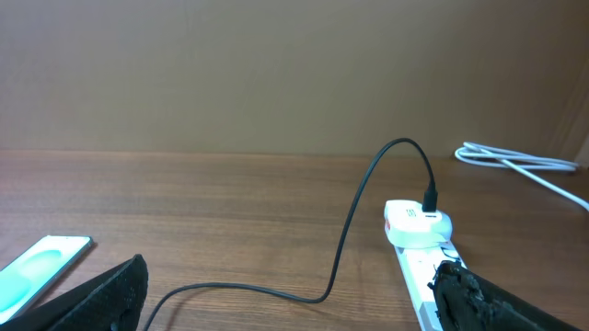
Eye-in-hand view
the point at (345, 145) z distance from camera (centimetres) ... 63.1
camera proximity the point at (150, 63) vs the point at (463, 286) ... point at (463, 286)
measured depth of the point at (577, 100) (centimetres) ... 56.4
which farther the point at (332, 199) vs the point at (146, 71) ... point at (146, 71)
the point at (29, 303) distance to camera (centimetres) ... 29.9
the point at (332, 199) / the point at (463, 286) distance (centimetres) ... 40.2
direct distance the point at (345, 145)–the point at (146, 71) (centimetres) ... 42.5
